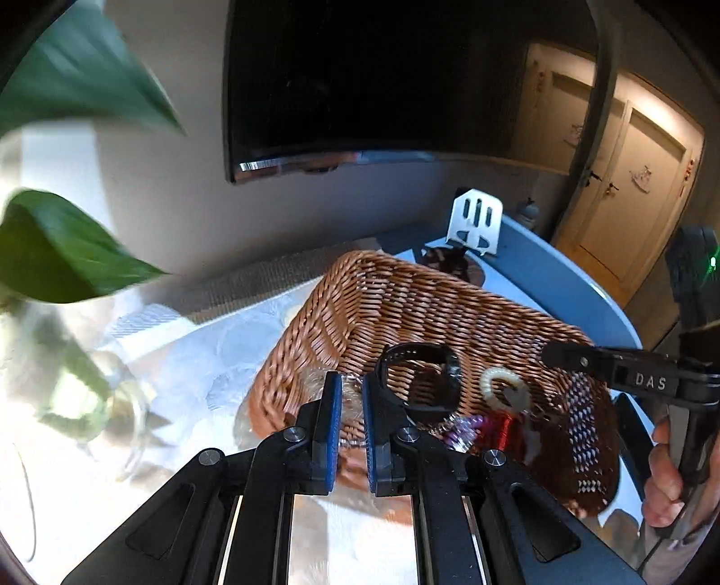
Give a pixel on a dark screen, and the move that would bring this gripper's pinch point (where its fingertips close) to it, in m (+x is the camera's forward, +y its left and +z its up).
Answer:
(387, 77), offset (0.007, -0.022, 0.188)

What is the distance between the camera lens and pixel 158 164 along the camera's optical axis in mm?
165

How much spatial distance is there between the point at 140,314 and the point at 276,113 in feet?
0.750

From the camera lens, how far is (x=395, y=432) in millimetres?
81

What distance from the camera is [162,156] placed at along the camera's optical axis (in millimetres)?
163

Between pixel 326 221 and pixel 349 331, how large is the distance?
0.151 metres

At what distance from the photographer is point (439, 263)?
1.223 ft

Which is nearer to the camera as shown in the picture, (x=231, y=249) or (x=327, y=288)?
(x=327, y=288)

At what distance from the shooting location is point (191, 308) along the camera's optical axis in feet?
0.790

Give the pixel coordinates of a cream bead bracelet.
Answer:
[500,387]

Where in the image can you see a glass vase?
[113,405]

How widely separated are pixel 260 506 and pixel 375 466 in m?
0.035

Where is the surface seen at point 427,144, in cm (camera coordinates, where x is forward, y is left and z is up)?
(20.1, -6.2, 13.8)

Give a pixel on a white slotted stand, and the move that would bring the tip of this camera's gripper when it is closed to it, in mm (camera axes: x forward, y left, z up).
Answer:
(477, 221), offset (191, -159, 146)

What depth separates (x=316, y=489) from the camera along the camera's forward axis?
0.068 m

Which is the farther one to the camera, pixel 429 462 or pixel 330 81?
pixel 330 81

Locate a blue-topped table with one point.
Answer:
(554, 275)

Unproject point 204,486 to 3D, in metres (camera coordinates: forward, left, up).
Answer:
(0.055, 0.040, -0.048)

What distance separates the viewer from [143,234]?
0.193 m

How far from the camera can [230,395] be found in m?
0.207

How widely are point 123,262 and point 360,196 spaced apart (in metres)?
0.315

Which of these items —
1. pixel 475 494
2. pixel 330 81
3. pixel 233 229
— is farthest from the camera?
pixel 233 229
